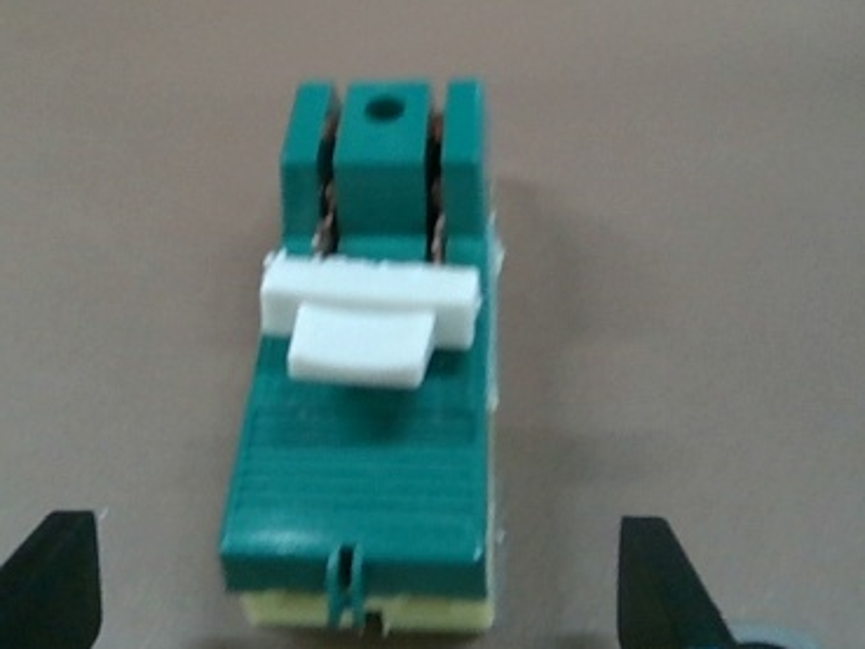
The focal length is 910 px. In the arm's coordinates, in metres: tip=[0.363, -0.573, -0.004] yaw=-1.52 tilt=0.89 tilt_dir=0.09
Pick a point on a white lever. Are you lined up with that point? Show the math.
White lever: pixel (369, 319)
Going straight down, the gripper lands at: (358, 568)
Error right in the image ≈ 0.006 m
Error up in the image ≈ 0.027 m
Image right, in the arm's axes = (cos(yaw), sin(yaw)) = (cos(-1.52), sin(-1.52)) = (0.051, -0.999)
Image up, in the arm's axes = (-sin(yaw), cos(yaw)) = (0.999, 0.051)
Move = error right * image right + error up * image up = 0.006 * (0.051, -0.999) + 0.027 * (0.999, 0.051) = (0.027, -0.005) m
New position = tip + move = (0.363, -0.573) + (0.027, -0.005) = (0.390, -0.578) m
Distance to move = sqrt(0.027^2 + (-0.005)^2) = 0.027 m
Lined up (within 0.02 m)? 0.027 >= 0.02, so no
